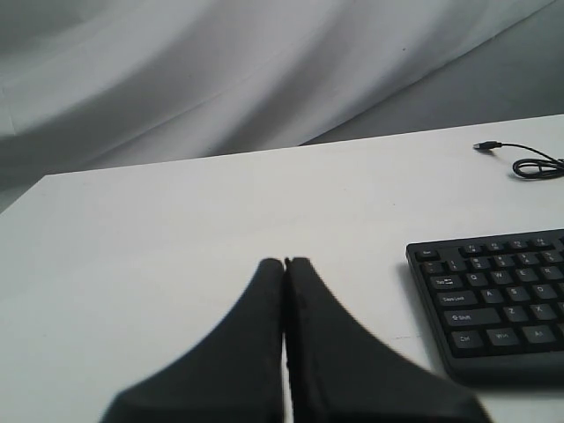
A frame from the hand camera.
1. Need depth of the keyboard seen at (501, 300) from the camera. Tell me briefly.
Estimated at 12.5 inches.
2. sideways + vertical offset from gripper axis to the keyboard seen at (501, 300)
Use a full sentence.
It's 6.2 inches to the right and 4.4 inches down in the gripper's frame.
